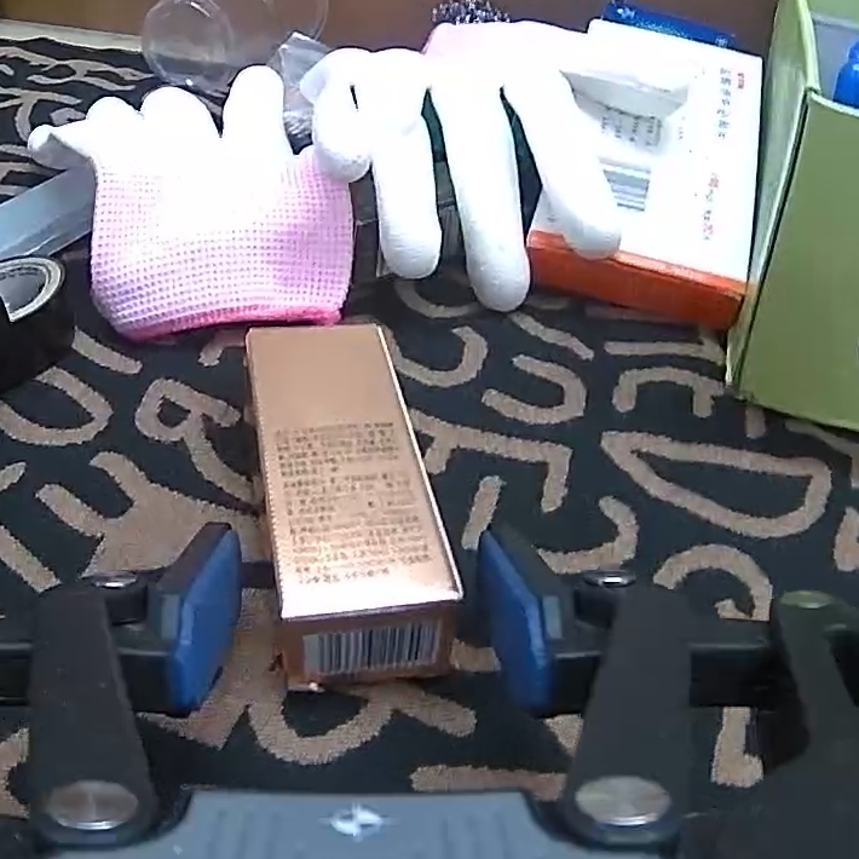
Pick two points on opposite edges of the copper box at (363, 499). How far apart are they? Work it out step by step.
Real size ≈ 2.9 cm
Edge pixels: (264, 511), (432, 492)
Apparent size = √((432 - 264)² + (511 - 492)²) = 169 px
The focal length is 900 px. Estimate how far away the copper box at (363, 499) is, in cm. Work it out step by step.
Depth = focal length × real size / apparent size = 900 × 2.9 / 169 = 15.4 cm
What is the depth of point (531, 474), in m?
0.21
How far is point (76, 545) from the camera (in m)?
0.18
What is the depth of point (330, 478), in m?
0.15
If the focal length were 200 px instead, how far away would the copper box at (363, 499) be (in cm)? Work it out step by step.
Depth = focal length × real size / apparent size = 200 × 2.9 / 169 = 3.4 cm
